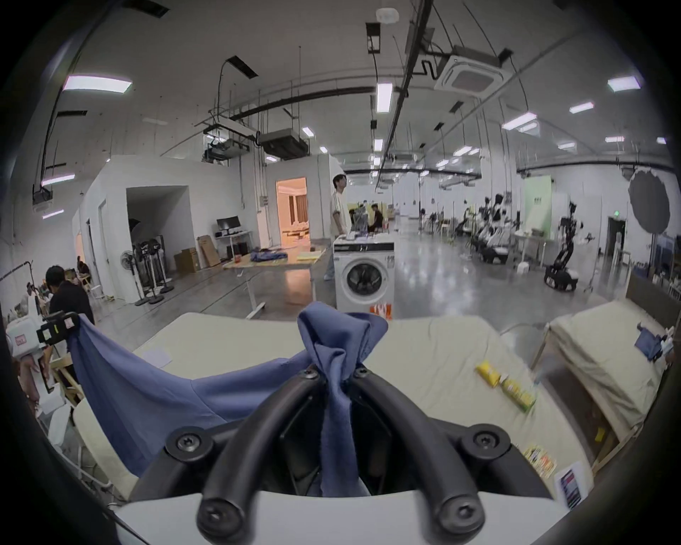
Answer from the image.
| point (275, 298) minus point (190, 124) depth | -185 centimetres |
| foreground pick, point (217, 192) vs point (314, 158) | Point (217, 192) |
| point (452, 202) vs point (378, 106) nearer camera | Point (378, 106) |
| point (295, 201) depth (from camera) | 717 centimetres |
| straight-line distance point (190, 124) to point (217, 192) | 357 centimetres |
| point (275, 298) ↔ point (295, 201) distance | 535 centimetres |
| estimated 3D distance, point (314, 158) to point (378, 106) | 329 centimetres |
